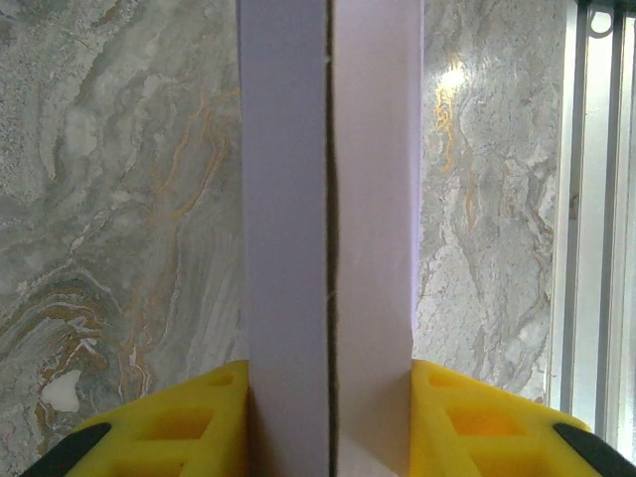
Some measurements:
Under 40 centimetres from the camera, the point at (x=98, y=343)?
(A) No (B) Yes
B
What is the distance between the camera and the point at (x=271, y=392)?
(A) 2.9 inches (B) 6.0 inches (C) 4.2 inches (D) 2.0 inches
A
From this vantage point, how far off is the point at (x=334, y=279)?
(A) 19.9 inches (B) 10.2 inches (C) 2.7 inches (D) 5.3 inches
C
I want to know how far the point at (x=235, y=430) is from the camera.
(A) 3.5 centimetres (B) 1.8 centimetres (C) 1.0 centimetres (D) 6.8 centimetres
D
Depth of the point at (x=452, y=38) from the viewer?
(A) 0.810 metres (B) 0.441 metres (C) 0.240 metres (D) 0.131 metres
C
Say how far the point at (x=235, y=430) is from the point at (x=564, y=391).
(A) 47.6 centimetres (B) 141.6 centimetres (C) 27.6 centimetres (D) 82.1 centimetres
C
